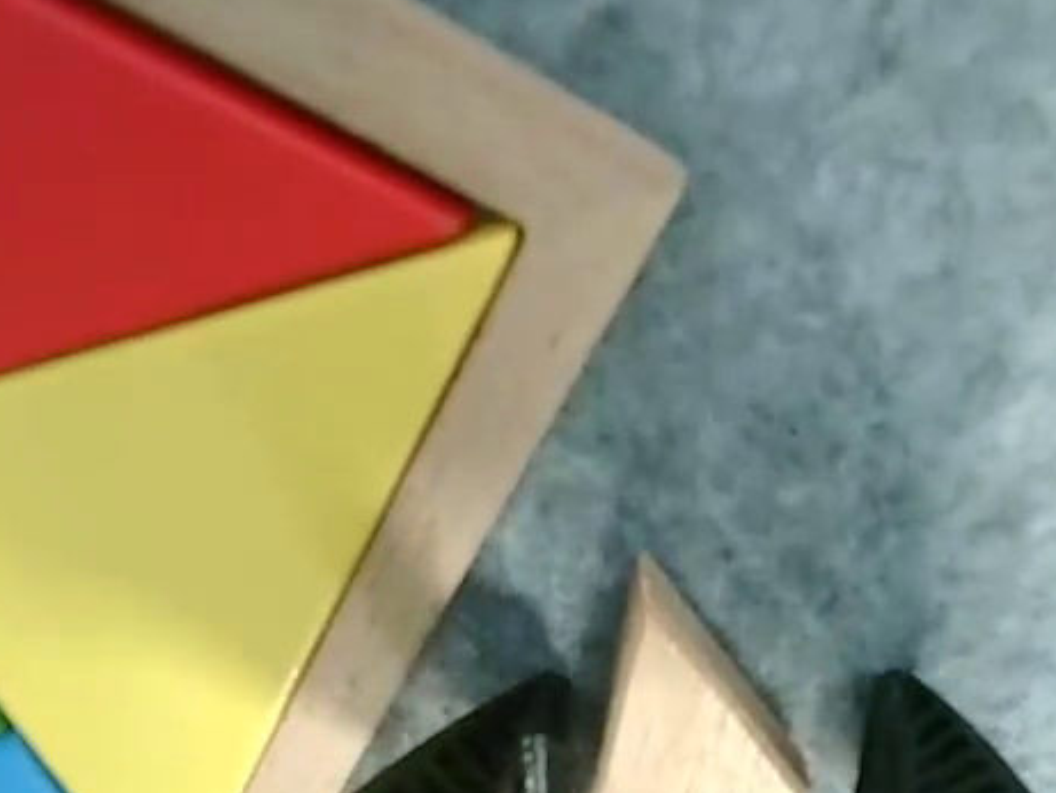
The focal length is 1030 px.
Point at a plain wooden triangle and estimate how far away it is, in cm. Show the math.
Location: (672, 750)
Edge pixels: (604, 733), (807, 782)
Size in the image = √((807 - 604)² + (782 - 733)²) = 209 px
Physical size ≈ 2.4 cm
Depth = focal length · physical size / size in the image = 1030 · 2.4 / 209 = 11.8 cm
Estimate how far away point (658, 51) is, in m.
0.084
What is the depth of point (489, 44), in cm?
8.4
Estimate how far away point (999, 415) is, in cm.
10.0
